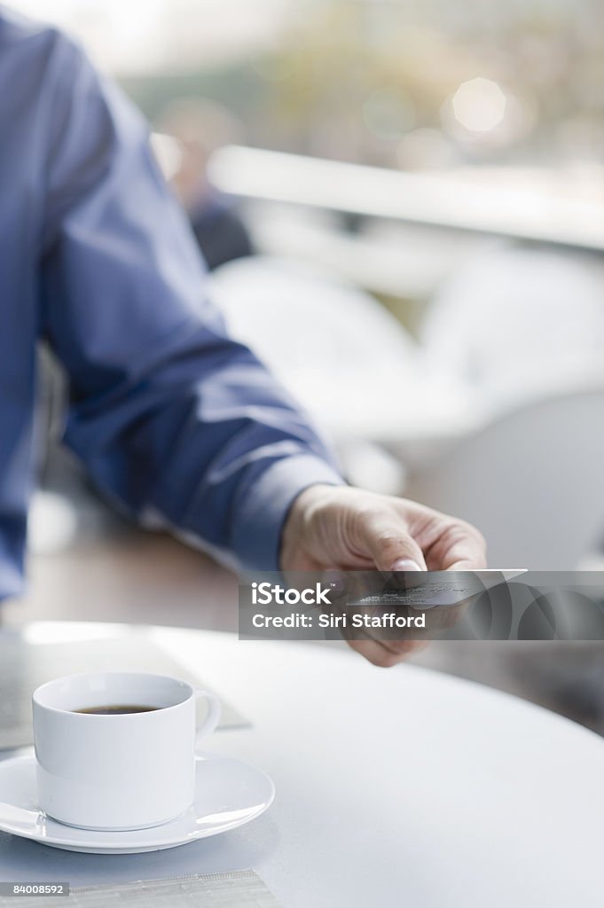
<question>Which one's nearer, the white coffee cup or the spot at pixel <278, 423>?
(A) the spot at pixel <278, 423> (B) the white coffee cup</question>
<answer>(B)</answer>
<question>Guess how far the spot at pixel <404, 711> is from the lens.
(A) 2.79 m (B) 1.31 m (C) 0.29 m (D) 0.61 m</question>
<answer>(B)</answer>
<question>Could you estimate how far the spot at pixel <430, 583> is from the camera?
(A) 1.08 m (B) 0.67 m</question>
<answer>(A)</answer>
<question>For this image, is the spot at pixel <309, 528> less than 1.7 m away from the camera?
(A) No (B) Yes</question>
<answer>(B)</answer>
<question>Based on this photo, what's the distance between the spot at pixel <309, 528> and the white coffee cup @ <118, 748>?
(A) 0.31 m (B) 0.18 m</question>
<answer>(A)</answer>
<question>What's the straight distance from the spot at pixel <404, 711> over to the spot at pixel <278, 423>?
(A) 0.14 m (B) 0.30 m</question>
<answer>(B)</answer>
